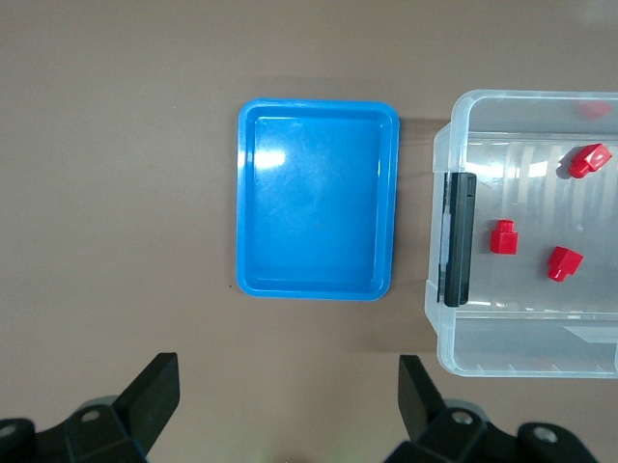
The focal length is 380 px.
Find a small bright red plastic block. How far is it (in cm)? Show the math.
Location: (565, 260)
Edge pixels: (554, 280), (571, 250)
Apparent size = √((571 − 554)² + (280 − 250)²) = 34 px
Actual size ≈ 5.8 cm
Distance = focal length × actual size ÷ apparent size = 380 × 5.8 ÷ 34 = 64.8 cm
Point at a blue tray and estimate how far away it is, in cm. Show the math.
Location: (319, 159)
Edge pixels: (313, 298), (319, 101)
Apparent size = √((319 − 313)² + (298 − 101)²) = 197 px
Actual size ≈ 33.1 cm
Distance = focal length × actual size ÷ apparent size = 380 × 33.1 ÷ 197 = 63.8 cm
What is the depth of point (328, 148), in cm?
64.0
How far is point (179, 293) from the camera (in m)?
0.675
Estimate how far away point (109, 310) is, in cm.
67.9
